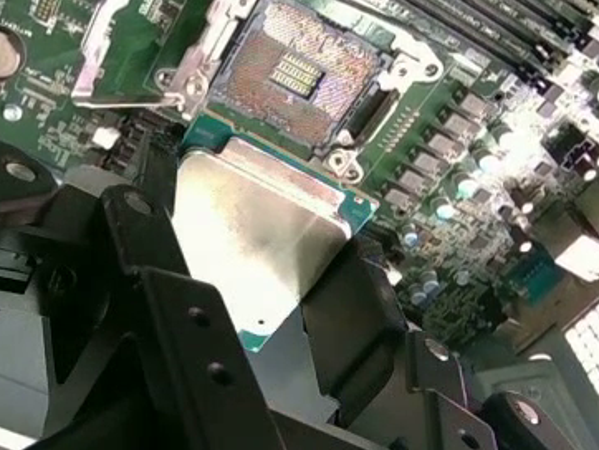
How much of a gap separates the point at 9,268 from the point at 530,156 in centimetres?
25.6

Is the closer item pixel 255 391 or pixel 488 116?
pixel 255 391

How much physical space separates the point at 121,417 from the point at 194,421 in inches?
0.43

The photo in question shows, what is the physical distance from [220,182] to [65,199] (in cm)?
4.7

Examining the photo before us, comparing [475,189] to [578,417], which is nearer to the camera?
[578,417]

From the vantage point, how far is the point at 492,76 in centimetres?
28.4

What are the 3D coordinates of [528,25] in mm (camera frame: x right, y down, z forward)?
(89, -78, 273)

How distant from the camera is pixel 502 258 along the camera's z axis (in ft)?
1.104

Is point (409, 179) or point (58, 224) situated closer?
point (58, 224)

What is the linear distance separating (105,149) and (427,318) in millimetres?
189

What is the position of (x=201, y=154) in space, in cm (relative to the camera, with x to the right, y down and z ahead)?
(-2.3, -1.6, 14.9)

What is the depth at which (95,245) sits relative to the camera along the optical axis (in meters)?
0.106

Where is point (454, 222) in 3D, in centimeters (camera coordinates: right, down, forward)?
(7.2, -0.1, 32.3)

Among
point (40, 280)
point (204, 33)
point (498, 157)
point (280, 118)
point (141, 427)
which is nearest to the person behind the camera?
point (141, 427)

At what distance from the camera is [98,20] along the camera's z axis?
20.4 cm

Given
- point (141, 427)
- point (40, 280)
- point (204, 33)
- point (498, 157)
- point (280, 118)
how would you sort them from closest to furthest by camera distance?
point (141, 427) < point (40, 280) < point (204, 33) < point (280, 118) < point (498, 157)

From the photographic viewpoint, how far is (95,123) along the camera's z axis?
277 mm

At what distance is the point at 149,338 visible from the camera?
0.274ft

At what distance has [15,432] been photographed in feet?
0.559

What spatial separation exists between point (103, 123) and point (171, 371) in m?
0.205

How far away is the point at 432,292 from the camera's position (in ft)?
1.127

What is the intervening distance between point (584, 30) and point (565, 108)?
3.6 cm

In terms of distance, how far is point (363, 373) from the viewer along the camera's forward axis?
0.134 meters
